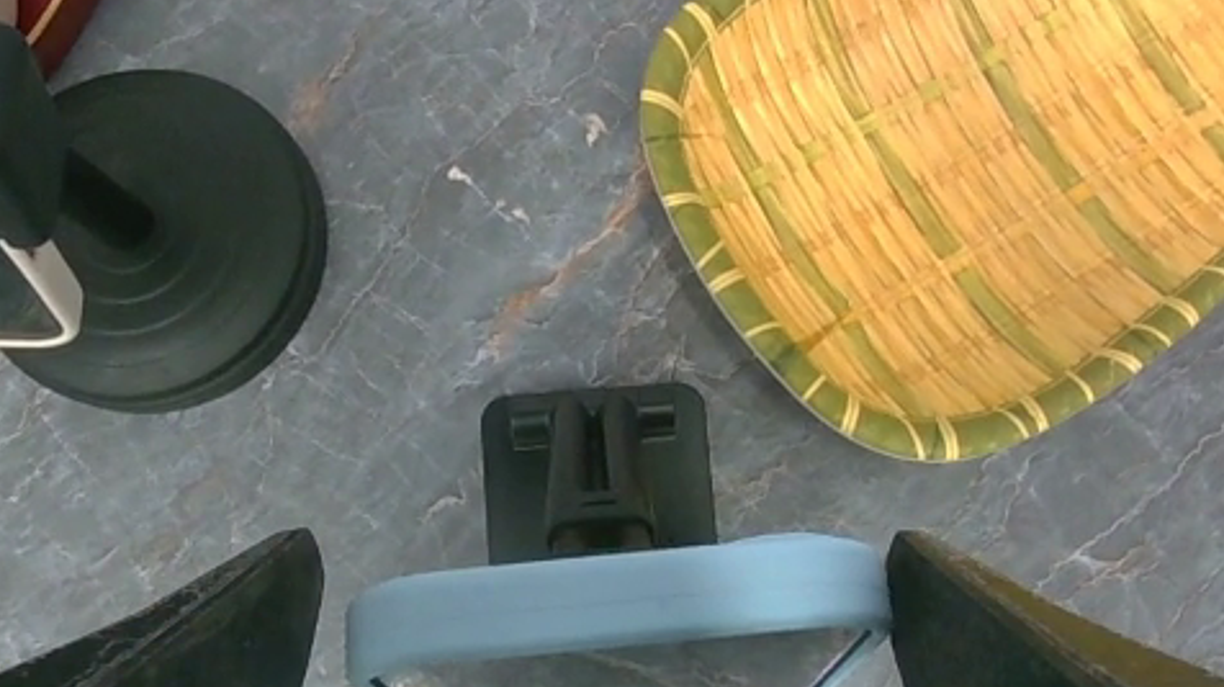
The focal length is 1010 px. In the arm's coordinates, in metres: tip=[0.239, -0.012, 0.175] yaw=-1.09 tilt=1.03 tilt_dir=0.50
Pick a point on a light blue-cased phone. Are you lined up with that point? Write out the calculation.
Light blue-cased phone: at (618, 613)
Going straight down, the gripper lands at: (599, 554)
Offset right in the image: about 0.004 m
Offset up in the image: about -0.008 m
Image right, in the arm's axes = (cos(yaw), sin(yaw)) = (cos(-1.09), sin(-1.09)) = (0.462, -0.887)
Image up, in the arm's axes = (-sin(yaw), cos(yaw)) = (0.887, 0.462)
Move = offset right * image right + offset up * image up = 0.004 * (0.462, -0.887) + (-0.008) * (0.887, 0.462) = (-0.005, -0.007) m
Target = tip + move = (0.239, -0.012) + (-0.005, -0.007) = (0.234, -0.019) m
Length of the move = sqrt((-0.005)^2 + (-0.007)^2) = 0.009 m
Lined up (within 0.02 m)? 0.009 < 0.02, so yes
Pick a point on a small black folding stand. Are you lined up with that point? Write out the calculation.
Small black folding stand: at (597, 469)
Going straight down, the gripper lands at: (599, 554)
Offset right in the image: about -0.003 m
Offset up in the image: about 0.024 m
Image right, in the arm's axes = (cos(yaw), sin(yaw)) = (cos(-1.09), sin(-1.09)) = (0.462, -0.887)
Image up, in the arm's axes = (-sin(yaw), cos(yaw)) = (0.887, 0.462)
Move = offset right * image right + offset up * image up = -0.003 * (0.462, -0.887) + 0.024 * (0.887, 0.462) = (0.020, 0.014) m
Target = tip + move = (0.239, -0.012) + (0.020, 0.014) = (0.259, 0.002) m
Length of the move = sqrt(0.020^2 + 0.014^2) = 0.024 m
Lined up (within 0.02 m)? 0.024 >= 0.02, so no
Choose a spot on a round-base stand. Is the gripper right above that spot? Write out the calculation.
Round-base stand: at (183, 245)
Going straight down, the gripper lands at: (599, 554)
Offset right in the image: about -0.132 m
Offset up in the image: about 0.098 m
Image right, in the arm's axes = (cos(yaw), sin(yaw)) = (cos(-1.09), sin(-1.09)) = (0.462, -0.887)
Image up, in the arm's axes = (-sin(yaw), cos(yaw)) = (0.887, 0.462)
Move = offset right * image right + offset up * image up = -0.132 * (0.462, -0.887) + 0.098 * (0.887, 0.462) = (0.026, 0.162) m
Target = tip + move = (0.239, -0.012) + (0.026, 0.162) = (0.265, 0.150) m
Length of the move = sqrt(0.026^2 + 0.162^2) = 0.164 m
Lined up (within 0.02 m)? 0.164 >= 0.02, so no
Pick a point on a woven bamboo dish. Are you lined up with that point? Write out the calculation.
Woven bamboo dish: at (1004, 132)
Going straight down, the gripper lands at: (599, 554)
Offset right in the image: about 0.128 m
Offset up in the image: about 0.140 m
Image right, in the arm's axes = (cos(yaw), sin(yaw)) = (cos(-1.09), sin(-1.09)) = (0.462, -0.887)
Image up, in the arm's axes = (-sin(yaw), cos(yaw)) = (0.887, 0.462)
Move = offset right * image right + offset up * image up = 0.128 * (0.462, -0.887) + 0.140 * (0.887, 0.462) = (0.183, -0.049) m
Target = tip + move = (0.239, -0.012) + (0.183, -0.049) = (0.422, -0.061) m
Length of the move = sqrt(0.183^2 + (-0.049)^2) = 0.189 m
Lined up (within 0.02 m)? 0.189 >= 0.02, so no
